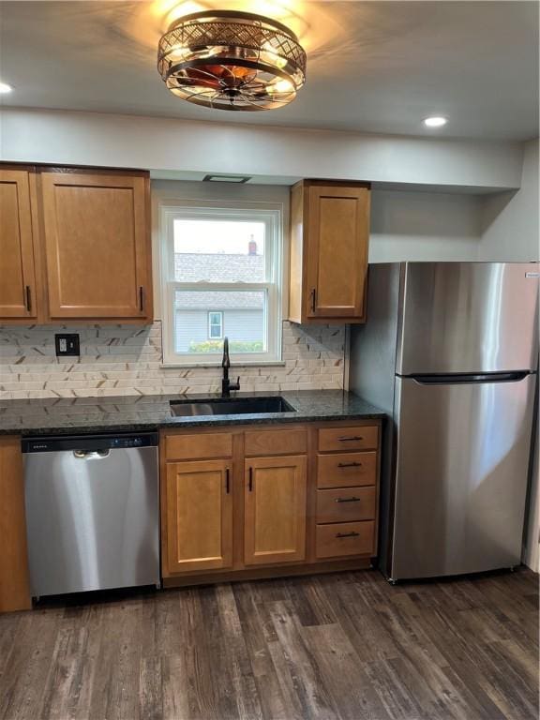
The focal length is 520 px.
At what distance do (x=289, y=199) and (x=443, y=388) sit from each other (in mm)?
1458

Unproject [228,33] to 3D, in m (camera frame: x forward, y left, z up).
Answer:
(1.50, 0.12, 0.95)

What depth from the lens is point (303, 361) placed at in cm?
330

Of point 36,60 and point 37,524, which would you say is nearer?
point 36,60

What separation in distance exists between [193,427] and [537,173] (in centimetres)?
237

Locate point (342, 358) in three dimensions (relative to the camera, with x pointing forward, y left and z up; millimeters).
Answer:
(3338, -470, 9)

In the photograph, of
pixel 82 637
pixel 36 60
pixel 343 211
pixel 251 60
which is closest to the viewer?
pixel 251 60

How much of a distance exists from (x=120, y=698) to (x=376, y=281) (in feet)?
7.45

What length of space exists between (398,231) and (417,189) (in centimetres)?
27

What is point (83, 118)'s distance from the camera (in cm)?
251

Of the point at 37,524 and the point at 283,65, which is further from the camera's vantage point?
the point at 37,524

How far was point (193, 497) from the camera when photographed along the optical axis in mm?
2637

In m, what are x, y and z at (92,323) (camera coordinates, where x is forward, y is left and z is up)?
(2.71, 0.93, 0.19)

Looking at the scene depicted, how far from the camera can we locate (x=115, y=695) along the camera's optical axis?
200cm

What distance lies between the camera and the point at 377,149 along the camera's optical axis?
2859 millimetres

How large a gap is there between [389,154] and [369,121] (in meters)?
0.31

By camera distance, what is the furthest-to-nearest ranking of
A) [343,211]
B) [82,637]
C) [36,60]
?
[343,211], [82,637], [36,60]

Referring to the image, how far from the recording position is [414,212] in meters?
3.31

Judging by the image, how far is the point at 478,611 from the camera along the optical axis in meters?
2.57

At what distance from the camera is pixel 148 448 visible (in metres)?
2.53

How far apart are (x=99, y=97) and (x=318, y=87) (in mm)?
968

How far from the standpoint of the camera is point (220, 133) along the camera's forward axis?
265 cm

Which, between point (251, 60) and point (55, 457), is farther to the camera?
point (55, 457)
